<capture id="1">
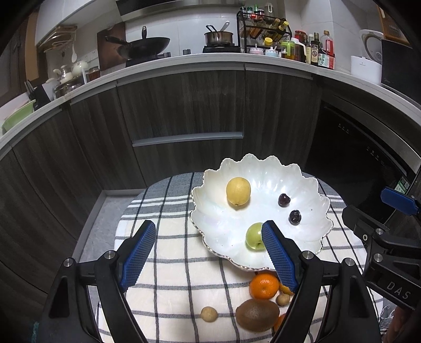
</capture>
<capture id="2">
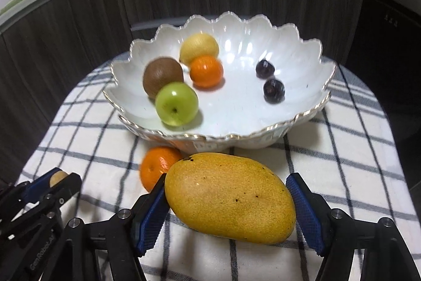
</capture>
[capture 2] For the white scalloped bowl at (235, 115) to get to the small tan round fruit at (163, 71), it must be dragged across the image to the left.
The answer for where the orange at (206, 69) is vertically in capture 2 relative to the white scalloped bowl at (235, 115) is up.
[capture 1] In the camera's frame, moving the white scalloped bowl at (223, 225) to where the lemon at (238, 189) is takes 3.3 cm right, 7.3 cm up and 0.8 cm forward.
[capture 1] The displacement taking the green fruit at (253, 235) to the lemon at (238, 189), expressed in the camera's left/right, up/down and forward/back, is 1.3 cm left, 7.2 cm up and 7.5 cm forward.
